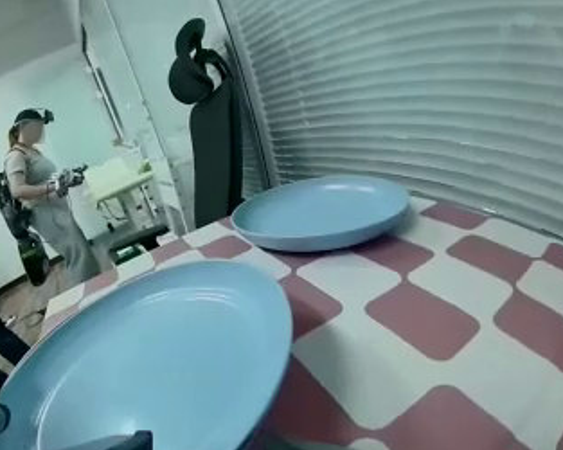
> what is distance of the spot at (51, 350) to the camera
Looks like 169mm.
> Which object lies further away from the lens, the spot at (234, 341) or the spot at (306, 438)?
That would be the spot at (234, 341).
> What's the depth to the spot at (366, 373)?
Around 171mm.
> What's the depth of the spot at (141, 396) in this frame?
The depth is 146mm.
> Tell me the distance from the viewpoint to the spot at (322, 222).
417mm, roughly.
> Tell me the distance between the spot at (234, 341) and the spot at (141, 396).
Roughly 81mm in a straight line.
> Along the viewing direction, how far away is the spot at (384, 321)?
Around 217mm.
